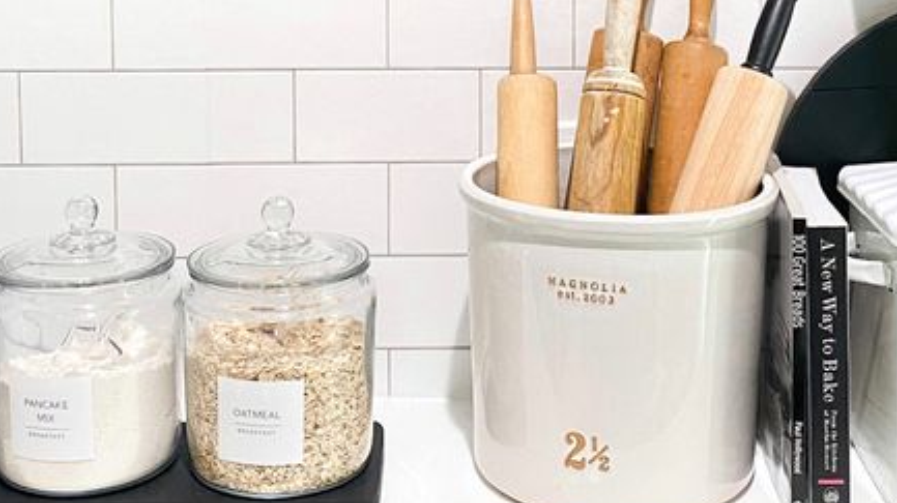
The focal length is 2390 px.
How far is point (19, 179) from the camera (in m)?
1.983
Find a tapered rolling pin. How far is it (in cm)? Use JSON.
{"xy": [684, 83], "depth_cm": 183.2}
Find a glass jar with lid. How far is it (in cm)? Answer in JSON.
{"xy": [83, 357], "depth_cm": 175.4}
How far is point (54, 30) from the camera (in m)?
1.967
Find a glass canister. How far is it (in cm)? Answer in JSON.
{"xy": [278, 359], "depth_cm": 172.6}
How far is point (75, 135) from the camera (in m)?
1.978
